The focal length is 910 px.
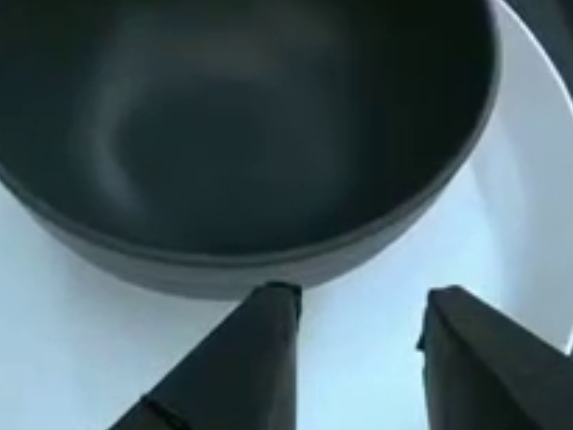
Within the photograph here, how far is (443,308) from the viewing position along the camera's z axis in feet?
0.333

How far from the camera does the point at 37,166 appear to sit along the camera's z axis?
271mm

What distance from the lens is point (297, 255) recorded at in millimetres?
217

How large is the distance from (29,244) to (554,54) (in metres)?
0.208

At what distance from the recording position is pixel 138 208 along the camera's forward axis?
292 mm

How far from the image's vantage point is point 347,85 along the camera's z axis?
0.982ft

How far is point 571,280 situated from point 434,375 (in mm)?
189

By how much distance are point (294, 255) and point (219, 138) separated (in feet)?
0.315

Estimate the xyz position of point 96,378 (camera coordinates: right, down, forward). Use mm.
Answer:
(-57, 49, 275)

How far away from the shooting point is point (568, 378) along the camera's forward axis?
8.2 centimetres

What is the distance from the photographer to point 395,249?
0.300 metres

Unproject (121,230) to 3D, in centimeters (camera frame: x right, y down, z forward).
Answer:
(-5.2, 0.4, 28.6)

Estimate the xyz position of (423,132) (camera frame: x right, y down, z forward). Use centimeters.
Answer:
(4.0, -2.5, 26.9)

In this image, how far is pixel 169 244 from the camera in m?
0.287

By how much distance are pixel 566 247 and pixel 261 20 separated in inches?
4.91

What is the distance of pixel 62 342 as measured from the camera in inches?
11.08
